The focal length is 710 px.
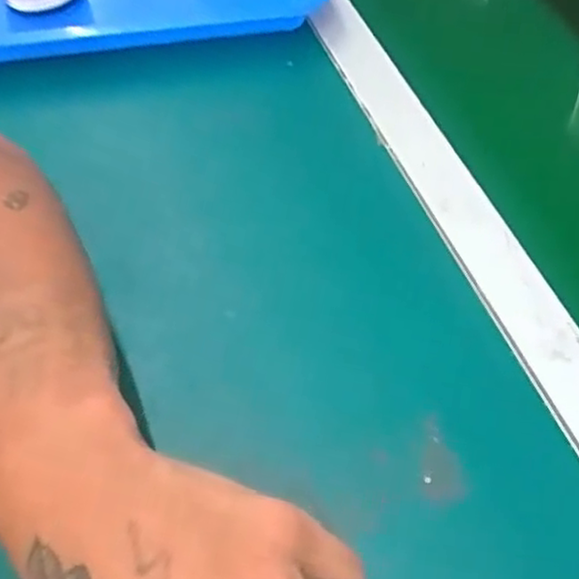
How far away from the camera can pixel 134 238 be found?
0.458 meters

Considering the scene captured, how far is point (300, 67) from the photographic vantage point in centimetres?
53.9

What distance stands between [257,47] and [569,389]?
0.347m

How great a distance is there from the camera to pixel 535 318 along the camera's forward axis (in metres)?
0.400

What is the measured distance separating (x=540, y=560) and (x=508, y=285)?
0.158 metres

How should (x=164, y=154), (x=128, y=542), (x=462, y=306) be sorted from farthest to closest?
(x=164, y=154)
(x=462, y=306)
(x=128, y=542)

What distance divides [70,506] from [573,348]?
0.276 meters

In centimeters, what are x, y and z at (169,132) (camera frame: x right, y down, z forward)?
(-8.3, -11.4, 52.0)

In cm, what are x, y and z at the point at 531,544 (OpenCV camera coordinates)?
(11.8, 12.3, 33.3)

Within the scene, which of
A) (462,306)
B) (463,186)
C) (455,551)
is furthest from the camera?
(463,186)

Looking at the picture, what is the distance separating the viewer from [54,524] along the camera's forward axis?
241 mm

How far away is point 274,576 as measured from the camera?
0.243 m

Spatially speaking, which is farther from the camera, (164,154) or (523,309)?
(164,154)

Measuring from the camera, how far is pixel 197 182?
0.490 metres

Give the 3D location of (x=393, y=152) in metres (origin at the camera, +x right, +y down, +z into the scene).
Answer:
(0.073, -0.094, 0.478)

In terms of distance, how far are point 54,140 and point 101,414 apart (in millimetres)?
316

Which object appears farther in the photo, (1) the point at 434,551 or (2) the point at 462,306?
(2) the point at 462,306

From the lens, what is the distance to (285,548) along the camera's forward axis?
24.8 cm

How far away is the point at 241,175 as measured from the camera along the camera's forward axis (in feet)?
1.616

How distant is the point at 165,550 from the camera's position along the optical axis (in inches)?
9.41

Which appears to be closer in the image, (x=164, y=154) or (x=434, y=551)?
(x=434, y=551)

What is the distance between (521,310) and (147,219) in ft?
0.802

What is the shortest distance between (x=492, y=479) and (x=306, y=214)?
0.671ft
